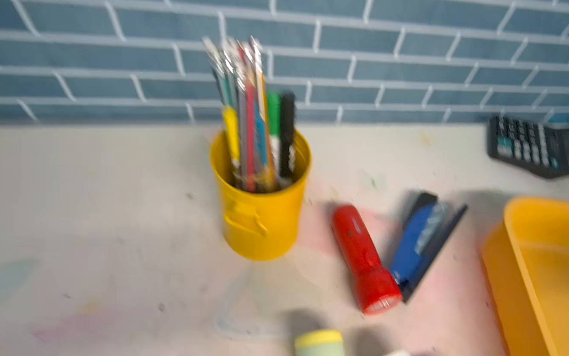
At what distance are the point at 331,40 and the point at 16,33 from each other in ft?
1.257

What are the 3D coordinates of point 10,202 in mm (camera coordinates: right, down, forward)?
(-315, 29, 367)

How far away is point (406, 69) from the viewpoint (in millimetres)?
468

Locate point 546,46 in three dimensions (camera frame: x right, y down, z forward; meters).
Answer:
(0.422, -0.197, 0.458)

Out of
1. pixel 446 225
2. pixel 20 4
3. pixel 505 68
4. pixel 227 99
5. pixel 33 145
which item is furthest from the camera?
pixel 505 68

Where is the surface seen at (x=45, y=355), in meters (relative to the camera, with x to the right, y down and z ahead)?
(-0.214, 0.150, 0.263)

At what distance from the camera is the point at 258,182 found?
0.290m

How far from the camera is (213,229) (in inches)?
14.06

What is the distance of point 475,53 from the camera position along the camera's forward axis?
0.458 m

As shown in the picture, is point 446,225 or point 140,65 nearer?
point 446,225

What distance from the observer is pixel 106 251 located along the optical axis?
33.4 cm

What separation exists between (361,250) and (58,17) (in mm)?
434

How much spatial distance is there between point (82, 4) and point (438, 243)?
49.0 centimetres

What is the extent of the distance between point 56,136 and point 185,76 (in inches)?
7.39

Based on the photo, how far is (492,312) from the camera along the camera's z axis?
0.308 m

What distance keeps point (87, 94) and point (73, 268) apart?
0.813 feet

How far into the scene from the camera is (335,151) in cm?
45.8

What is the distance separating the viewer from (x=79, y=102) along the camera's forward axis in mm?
466

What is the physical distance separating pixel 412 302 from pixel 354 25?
34.8cm

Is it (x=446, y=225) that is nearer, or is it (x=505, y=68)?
(x=446, y=225)

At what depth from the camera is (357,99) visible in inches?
19.57

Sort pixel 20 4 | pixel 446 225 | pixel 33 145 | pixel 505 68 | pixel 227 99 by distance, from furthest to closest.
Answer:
pixel 505 68, pixel 33 145, pixel 20 4, pixel 446 225, pixel 227 99
